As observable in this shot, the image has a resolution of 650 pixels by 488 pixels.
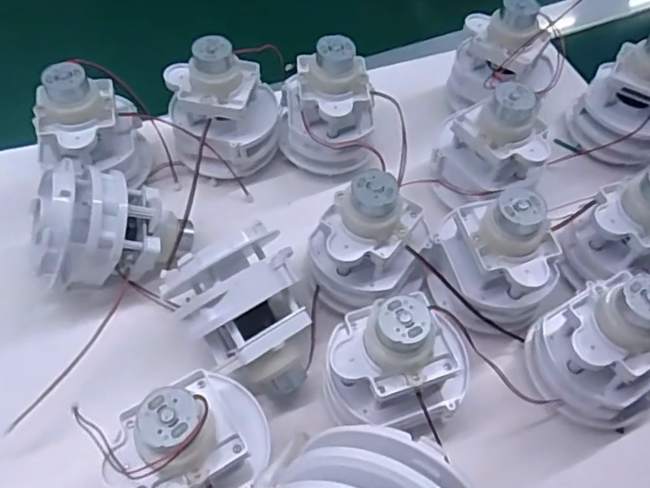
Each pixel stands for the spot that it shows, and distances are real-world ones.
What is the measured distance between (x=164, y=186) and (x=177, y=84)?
0.071 meters

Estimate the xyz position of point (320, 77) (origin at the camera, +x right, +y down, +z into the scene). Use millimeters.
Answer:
(-3, -101, 361)

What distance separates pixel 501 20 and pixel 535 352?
0.220m

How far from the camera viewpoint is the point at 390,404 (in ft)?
0.925

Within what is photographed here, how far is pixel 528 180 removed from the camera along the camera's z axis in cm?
37.1

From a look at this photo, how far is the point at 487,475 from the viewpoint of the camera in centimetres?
32.3

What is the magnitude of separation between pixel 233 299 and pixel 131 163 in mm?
143

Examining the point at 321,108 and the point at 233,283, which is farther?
the point at 321,108

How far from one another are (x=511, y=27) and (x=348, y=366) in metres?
0.257

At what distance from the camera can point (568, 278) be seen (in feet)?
1.167

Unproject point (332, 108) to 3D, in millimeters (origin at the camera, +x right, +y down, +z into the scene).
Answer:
(5, -84, 364)

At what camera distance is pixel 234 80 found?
36.5cm

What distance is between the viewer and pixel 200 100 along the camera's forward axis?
1.186ft

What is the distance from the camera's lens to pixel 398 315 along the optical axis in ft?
0.844

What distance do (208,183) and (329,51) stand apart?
120 mm

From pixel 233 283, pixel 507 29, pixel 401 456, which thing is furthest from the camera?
pixel 507 29

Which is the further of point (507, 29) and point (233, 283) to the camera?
point (507, 29)

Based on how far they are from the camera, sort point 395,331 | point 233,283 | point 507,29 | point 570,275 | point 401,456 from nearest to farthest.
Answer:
point 401,456 < point 395,331 < point 233,283 < point 570,275 < point 507,29

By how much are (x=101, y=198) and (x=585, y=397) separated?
266 mm

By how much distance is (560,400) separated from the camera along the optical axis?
309 mm

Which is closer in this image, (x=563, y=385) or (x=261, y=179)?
(x=563, y=385)

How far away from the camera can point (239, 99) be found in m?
0.364

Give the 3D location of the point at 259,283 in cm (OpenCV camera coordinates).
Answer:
(-3.2, 2.0, 29.3)
